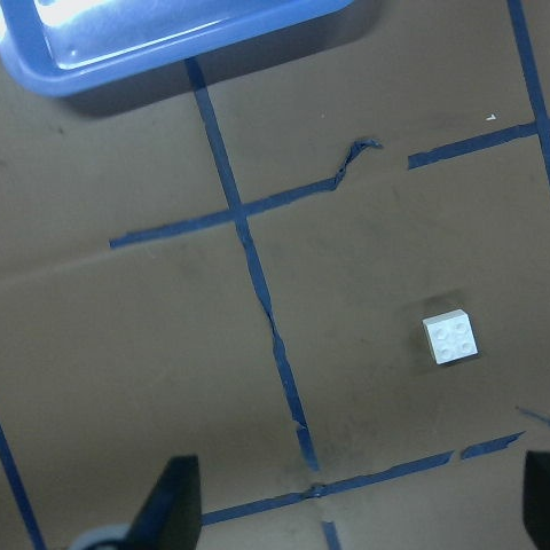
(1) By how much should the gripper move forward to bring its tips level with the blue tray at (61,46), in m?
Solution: 0.255
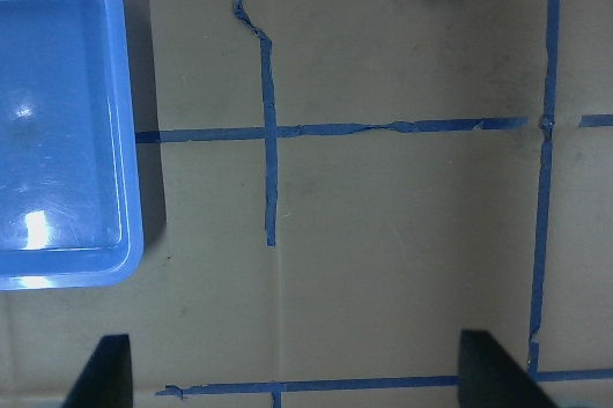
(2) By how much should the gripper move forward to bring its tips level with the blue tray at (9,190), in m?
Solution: 0.309
